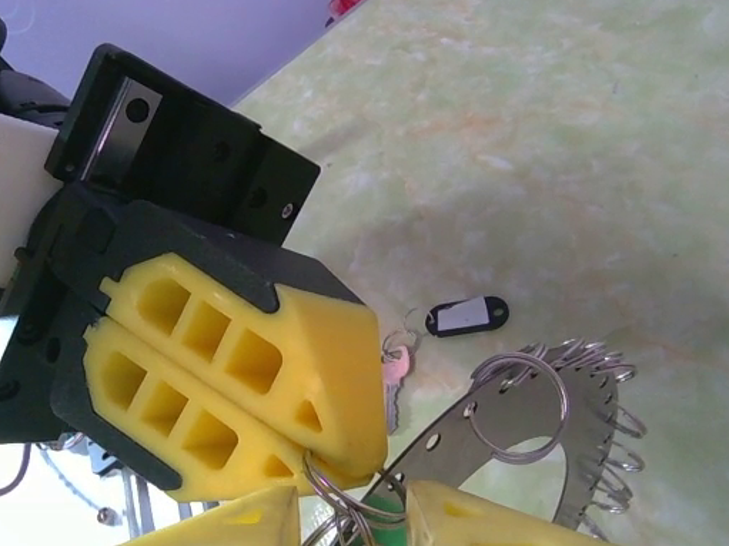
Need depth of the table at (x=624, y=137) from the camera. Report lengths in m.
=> 0.348 m
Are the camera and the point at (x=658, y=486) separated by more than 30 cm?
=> no
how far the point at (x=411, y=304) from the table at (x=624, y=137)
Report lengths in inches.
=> 6.5 in
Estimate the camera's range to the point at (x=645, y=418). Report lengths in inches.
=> 10.1 in
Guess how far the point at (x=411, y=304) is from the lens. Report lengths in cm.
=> 35.1 cm
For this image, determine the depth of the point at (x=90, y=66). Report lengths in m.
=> 0.130 m
